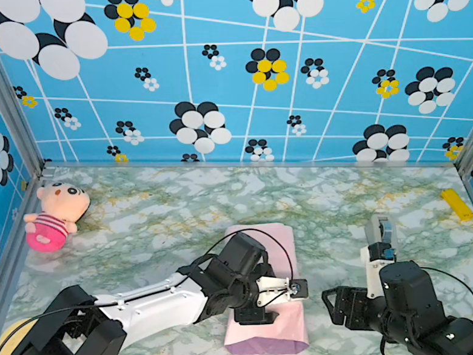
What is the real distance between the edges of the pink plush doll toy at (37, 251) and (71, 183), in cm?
17.5
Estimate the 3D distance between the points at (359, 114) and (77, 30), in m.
0.704
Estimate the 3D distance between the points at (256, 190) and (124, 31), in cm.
49.9
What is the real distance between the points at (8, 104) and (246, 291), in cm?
75.3
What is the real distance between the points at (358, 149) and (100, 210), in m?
0.713
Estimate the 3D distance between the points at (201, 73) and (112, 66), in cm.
20.9
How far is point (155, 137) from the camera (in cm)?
121.1
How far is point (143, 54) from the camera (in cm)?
101.9
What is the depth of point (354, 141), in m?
1.225
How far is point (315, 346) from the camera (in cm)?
90.5
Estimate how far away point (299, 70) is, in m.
1.059
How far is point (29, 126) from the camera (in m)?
1.171
